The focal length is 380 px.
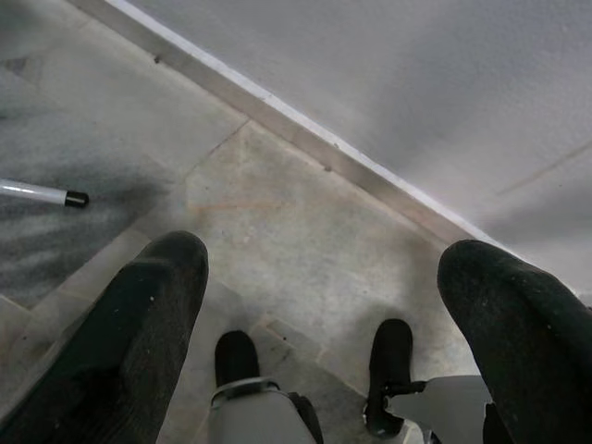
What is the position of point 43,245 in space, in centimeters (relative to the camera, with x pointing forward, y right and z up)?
(63.8, -43.9, -3.8)

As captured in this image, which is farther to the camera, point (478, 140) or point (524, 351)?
point (478, 140)

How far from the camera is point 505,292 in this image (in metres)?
0.075

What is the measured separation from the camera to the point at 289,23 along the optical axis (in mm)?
483

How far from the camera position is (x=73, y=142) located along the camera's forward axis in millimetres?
679

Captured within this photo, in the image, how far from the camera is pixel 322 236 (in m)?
0.711

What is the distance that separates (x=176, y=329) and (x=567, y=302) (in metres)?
0.075

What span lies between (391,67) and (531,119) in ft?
0.548

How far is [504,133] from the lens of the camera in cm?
45.0

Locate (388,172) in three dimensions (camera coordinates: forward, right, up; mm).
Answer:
(663, 154, 89)

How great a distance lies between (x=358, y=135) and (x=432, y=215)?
0.209 m

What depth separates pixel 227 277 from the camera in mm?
668

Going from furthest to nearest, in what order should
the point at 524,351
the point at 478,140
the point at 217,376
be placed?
1. the point at 217,376
2. the point at 478,140
3. the point at 524,351

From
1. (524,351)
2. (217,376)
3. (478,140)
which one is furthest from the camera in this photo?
(217,376)

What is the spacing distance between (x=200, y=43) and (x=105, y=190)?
1.003ft

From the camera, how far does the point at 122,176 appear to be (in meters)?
0.678

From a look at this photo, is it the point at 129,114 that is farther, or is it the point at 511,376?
the point at 129,114

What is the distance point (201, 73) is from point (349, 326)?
1.765 feet

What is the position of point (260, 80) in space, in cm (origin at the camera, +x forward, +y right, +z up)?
(63.7, -6.8, 24.3)

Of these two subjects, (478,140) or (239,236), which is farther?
(239,236)

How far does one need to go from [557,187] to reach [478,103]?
0.533 feet

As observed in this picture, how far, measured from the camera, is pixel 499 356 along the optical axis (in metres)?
0.077

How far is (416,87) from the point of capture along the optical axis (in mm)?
460
